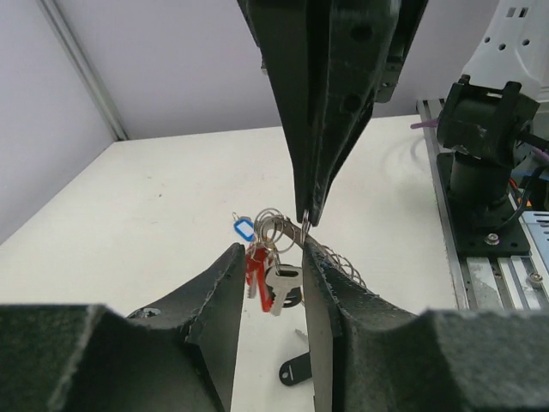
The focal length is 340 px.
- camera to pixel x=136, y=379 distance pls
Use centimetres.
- 4.3 cm.
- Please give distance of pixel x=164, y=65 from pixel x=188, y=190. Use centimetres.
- 33.2 cm.
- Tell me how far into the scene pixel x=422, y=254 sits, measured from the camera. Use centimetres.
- 38.0 cm.
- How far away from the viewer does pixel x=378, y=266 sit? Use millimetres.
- 380 mm.
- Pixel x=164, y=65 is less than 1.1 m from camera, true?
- Yes.
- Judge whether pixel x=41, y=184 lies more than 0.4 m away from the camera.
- Yes.
